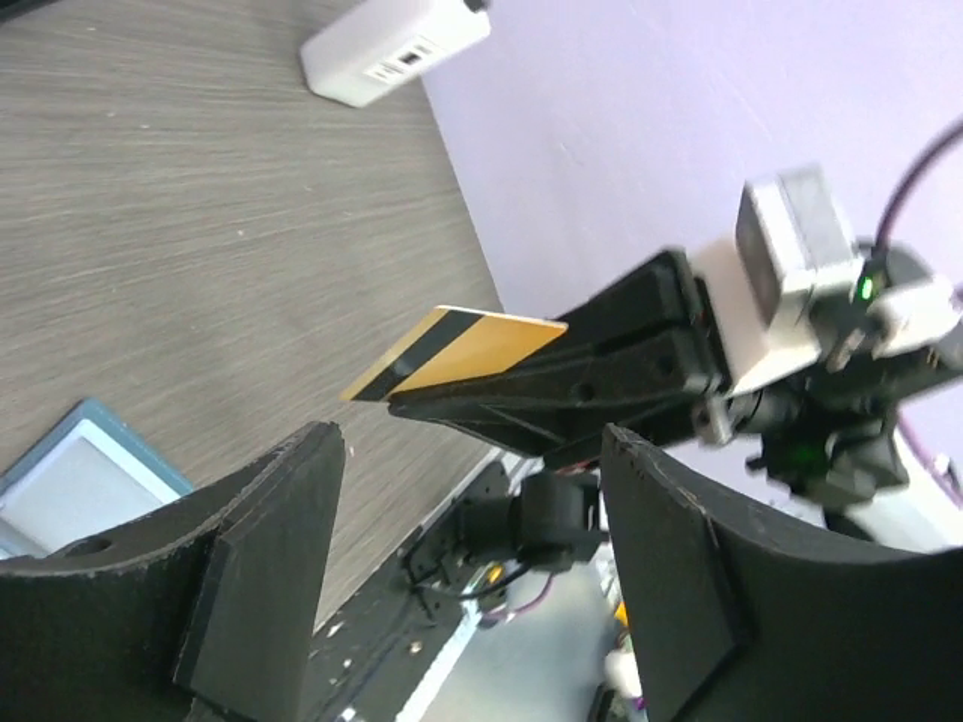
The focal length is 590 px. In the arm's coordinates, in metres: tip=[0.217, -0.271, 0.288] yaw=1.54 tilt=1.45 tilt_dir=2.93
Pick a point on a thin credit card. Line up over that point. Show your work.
Thin credit card: at (456, 345)
Going straight down, the gripper lands at: (13, 546)
Error right in the picture ≈ 0.034 m
Error up in the picture ≈ 0.052 m
Picture right, in the arm's axes = (cos(yaw), sin(yaw)) = (cos(1.54), sin(1.54)) = (0.031, 1.000)
Picture up, in the arm's axes = (-sin(yaw), cos(yaw)) = (-1.000, 0.031)
Move = error right × picture right + error up × picture up = 0.034 × (0.031, 1.000) + 0.052 × (-1.000, 0.031) = (-0.051, 0.036) m
Target = tip + move = (0.217, -0.271) + (-0.051, 0.036) = (0.166, -0.235) m
Distance to move = √((-0.051)² + 0.036²) = 0.062 m
Lined up before the move (within 0.02 m)? 0.062 ≥ 0.02, so no
